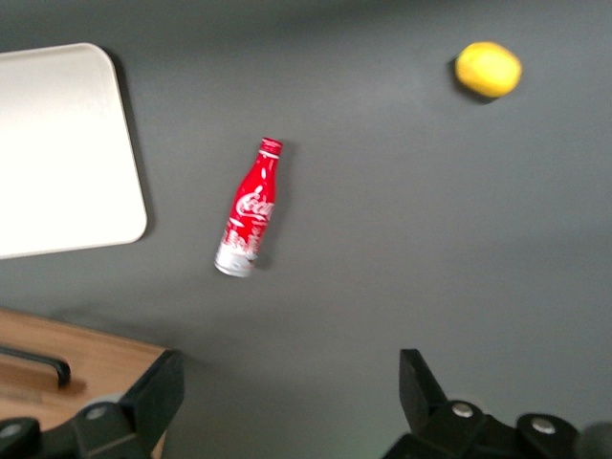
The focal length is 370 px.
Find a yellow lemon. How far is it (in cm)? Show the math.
Position in the image: (489, 69)
Opposite edges: (460, 52), (514, 88)
Span in the image = √((514 − 460)² + (88 − 52)²) = 65 px
Physical span ≈ 8.2 cm
Depth = focal length × physical span ÷ span in the image = 370 × 8.2 ÷ 65 = 46.7 cm
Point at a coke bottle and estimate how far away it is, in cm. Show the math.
Position in the image: (249, 207)
Opposite edges: (230, 276), (274, 140)
Span in the image = √((274 − 230)² + (276 − 140)²) = 143 px
Physical span ≈ 19.0 cm
Depth = focal length × physical span ÷ span in the image = 370 × 19.0 ÷ 143 = 49.2 cm
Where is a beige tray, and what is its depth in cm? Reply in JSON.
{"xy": [57, 153], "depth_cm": 50.6}
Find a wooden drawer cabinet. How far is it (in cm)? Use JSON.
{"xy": [57, 368], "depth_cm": 43.6}
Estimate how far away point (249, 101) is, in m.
0.496
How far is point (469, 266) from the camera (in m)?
0.542
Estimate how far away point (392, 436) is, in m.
0.600
